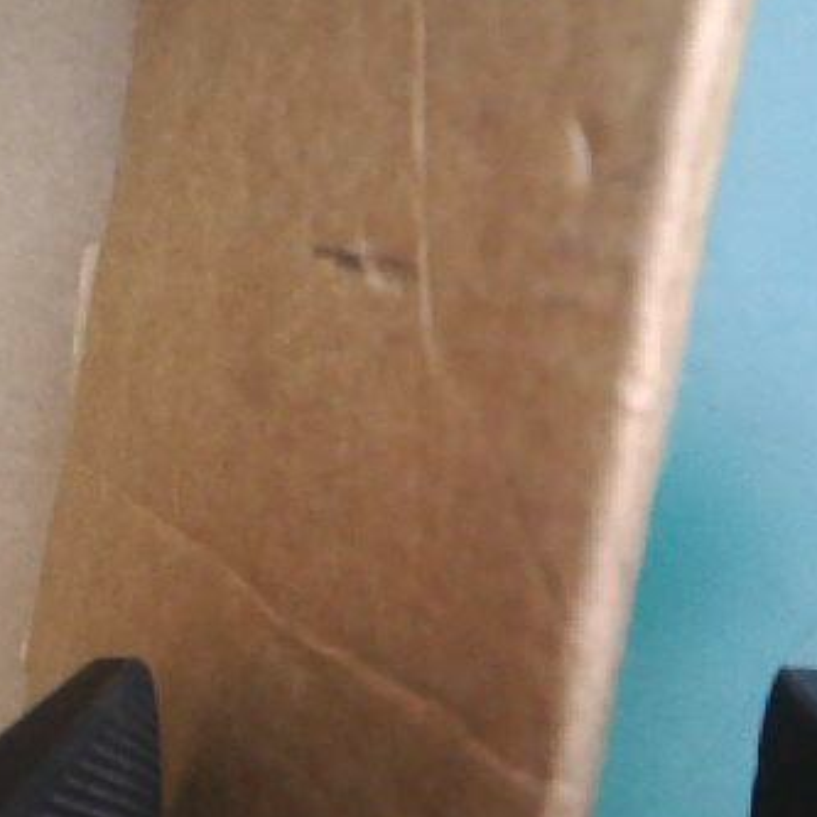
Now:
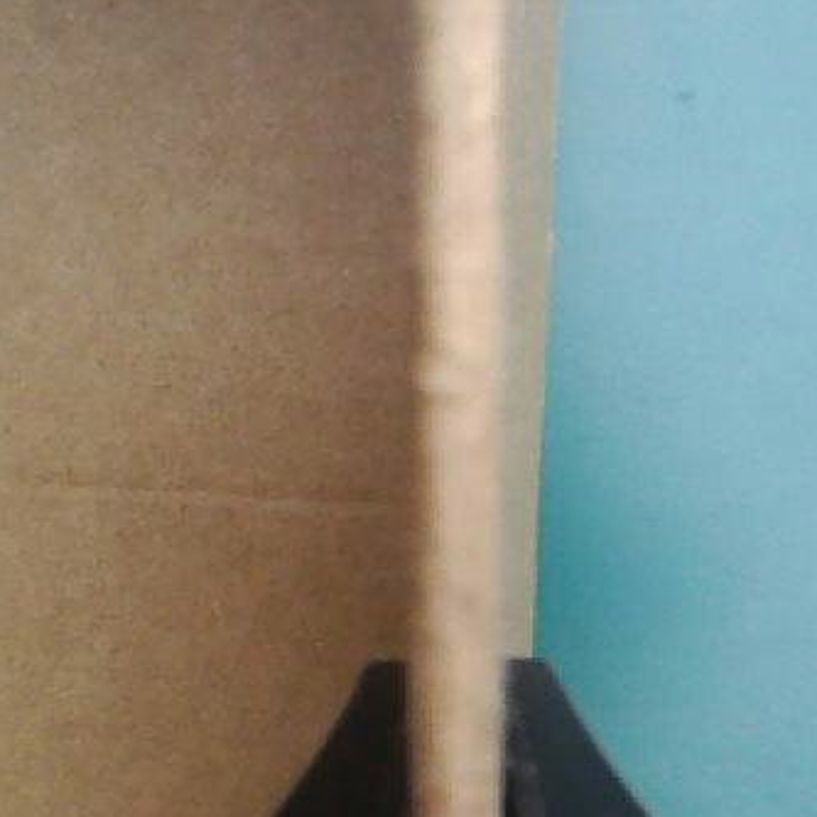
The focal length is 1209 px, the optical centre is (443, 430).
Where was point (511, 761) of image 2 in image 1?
on the gripper
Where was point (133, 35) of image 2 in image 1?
out of view
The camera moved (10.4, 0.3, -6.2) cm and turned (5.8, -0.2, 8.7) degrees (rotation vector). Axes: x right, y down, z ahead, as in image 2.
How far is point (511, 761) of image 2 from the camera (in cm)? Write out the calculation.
Same point in image 1: it moves with the camera, so can't triangulate
Depth by eye ≈ 9.8 cm
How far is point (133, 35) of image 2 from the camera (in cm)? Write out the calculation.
Same point in image 1: out of view, so can't triangulate
Depth by eye ≈ 16.3 cm
